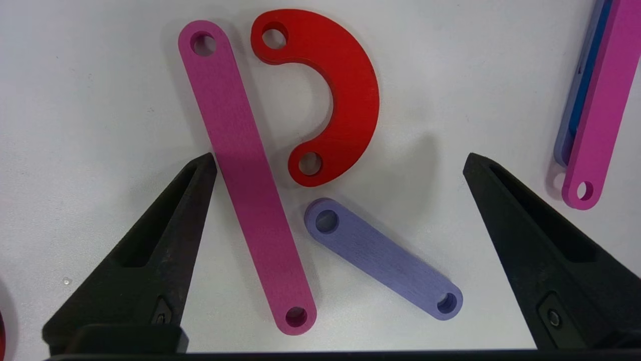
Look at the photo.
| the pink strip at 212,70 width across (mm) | 17 |
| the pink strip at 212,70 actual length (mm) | 127 |
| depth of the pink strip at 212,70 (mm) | 117 |
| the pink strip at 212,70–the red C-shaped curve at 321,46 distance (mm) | 42 |
